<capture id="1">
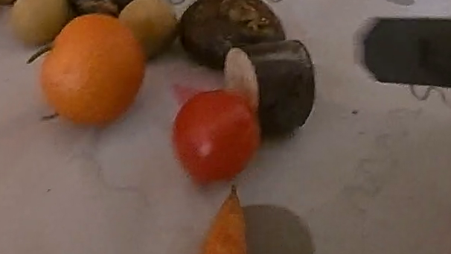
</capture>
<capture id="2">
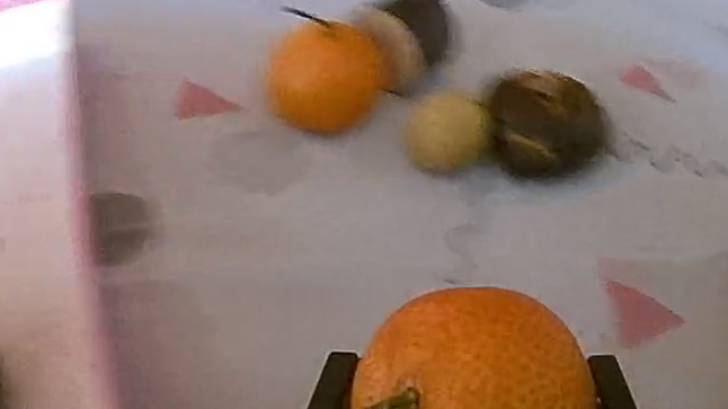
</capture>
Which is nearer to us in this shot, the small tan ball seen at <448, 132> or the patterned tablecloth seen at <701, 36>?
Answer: It looks like the small tan ball is nearer.
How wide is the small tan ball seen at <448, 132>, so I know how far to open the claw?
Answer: It measures about 0.030 metres.
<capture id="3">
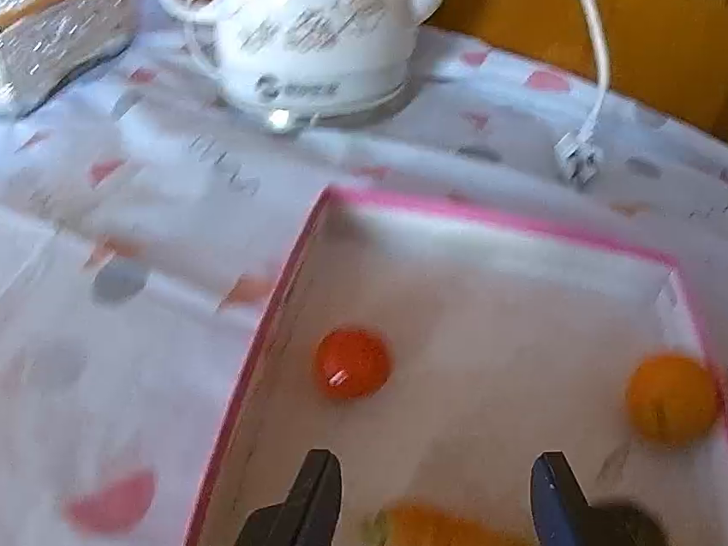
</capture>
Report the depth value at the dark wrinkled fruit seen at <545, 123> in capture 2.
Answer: That's 0.233 metres.
